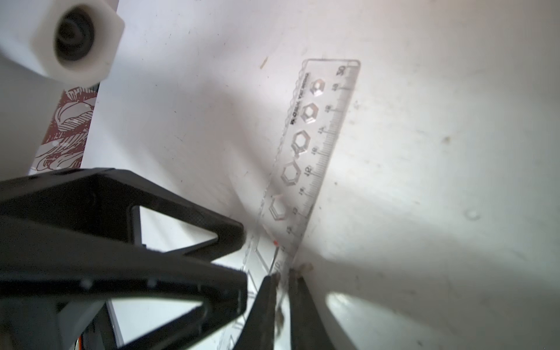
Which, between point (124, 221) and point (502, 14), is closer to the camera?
point (502, 14)

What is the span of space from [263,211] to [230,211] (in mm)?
26

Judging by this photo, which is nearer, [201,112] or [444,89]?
[444,89]

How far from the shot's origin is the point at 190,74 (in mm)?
169

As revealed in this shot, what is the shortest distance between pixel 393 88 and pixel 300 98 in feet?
0.138

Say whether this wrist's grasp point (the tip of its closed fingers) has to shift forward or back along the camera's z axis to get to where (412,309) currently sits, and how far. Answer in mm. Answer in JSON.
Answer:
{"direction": "back", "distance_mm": 24}

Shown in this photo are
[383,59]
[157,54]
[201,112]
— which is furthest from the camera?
[157,54]

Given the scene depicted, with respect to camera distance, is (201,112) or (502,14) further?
(201,112)

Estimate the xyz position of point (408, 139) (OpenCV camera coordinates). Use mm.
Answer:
(48, -12, 73)

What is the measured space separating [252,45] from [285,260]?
0.123 m

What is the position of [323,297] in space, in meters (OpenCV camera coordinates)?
(0.020, 0.053, 0.090)

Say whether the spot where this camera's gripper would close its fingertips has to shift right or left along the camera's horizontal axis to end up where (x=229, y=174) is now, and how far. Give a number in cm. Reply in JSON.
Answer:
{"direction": "left", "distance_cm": 3.4}

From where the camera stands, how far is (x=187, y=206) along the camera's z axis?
0.102 meters

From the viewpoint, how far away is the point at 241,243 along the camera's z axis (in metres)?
0.117

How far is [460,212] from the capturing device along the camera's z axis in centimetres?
6.4

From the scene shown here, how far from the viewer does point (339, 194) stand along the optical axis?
88mm

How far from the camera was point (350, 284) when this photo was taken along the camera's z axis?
0.084 metres

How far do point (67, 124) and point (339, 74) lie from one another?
59.1cm

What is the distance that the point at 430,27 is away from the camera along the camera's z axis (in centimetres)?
7.3

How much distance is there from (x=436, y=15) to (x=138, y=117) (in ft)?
0.886

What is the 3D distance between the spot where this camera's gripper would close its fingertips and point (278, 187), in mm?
45

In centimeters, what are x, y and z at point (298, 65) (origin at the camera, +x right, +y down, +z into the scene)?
(1.0, -5.4, 10.4)

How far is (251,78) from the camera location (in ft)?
0.404

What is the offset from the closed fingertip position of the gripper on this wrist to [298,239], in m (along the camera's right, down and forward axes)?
(0.009, -0.020, 0.004)

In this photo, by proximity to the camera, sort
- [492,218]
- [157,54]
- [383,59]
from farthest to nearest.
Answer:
[157,54]
[383,59]
[492,218]

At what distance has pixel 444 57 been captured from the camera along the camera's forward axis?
7.0 cm

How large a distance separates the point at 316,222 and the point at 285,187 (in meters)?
0.024
